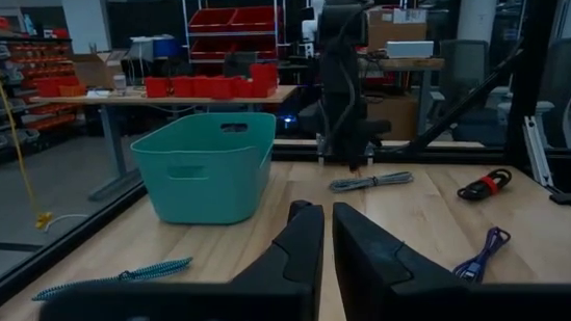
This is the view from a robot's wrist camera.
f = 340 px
Of the spot at pixel x=211, y=267 and the spot at pixel x=496, y=20, which sits deeper in the scene?
A. the spot at pixel x=211, y=267 B. the spot at pixel x=496, y=20
B.
Of the spot at pixel x=232, y=175 and the spot at pixel x=496, y=11, which sits deeper in the scene?
A. the spot at pixel x=232, y=175 B. the spot at pixel x=496, y=11
B.
Of the spot at pixel x=151, y=53 and the spot at pixel x=253, y=172, which sits deeper in the scene?
A. the spot at pixel x=253, y=172 B. the spot at pixel x=151, y=53
B.
For this image, determine the depth of the spot at pixel x=150, y=64.
A. 637 centimeters B. 374 centimeters C. 1843 centimeters D. 1083 centimeters
B.
how far apart the spot at pixel x=253, y=172 and the spot at pixel x=496, y=11
A. 968 centimeters B. 524 centimeters
B.
Now find how far the spot at pixel x=496, y=20 is from the spot at pixel x=211, y=267.
A. 2675 centimeters B. 535 centimeters C. 914 centimeters D. 1564 centimeters
B.
